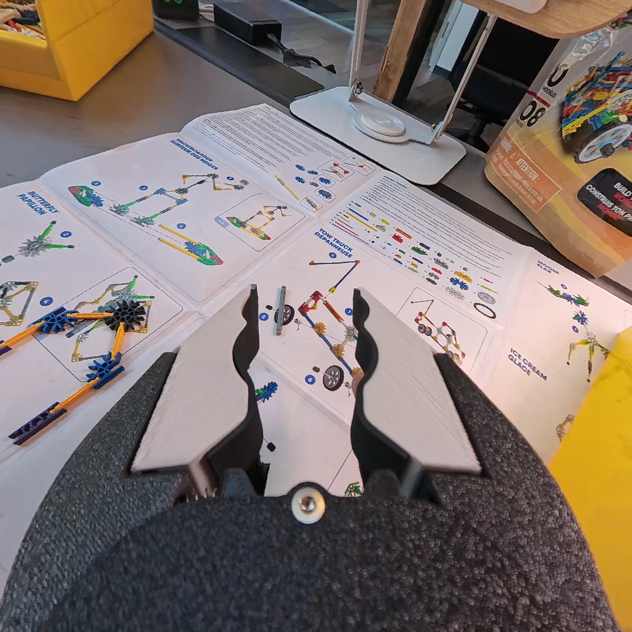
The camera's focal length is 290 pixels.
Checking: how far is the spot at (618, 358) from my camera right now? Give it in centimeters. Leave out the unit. 23.1
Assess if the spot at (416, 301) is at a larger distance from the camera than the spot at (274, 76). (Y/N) N
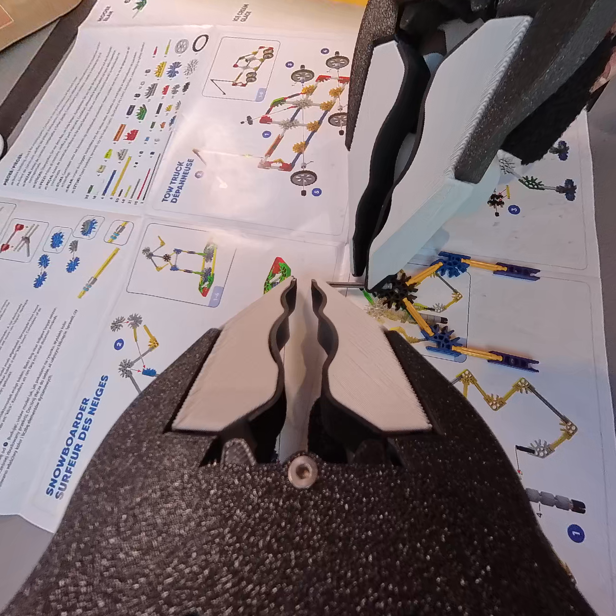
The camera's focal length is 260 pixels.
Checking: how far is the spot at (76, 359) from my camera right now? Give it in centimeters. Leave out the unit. 16.0
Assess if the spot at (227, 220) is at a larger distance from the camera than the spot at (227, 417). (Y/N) Y
